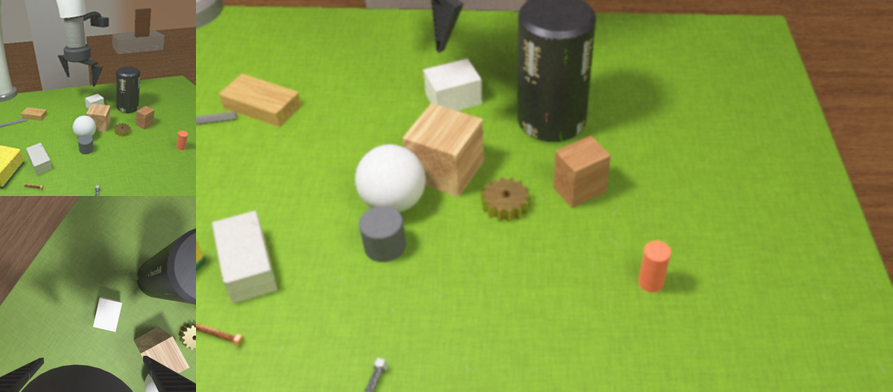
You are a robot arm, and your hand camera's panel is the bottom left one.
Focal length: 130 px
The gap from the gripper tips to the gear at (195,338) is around 18.2 cm.
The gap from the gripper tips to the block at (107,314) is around 7.5 cm.
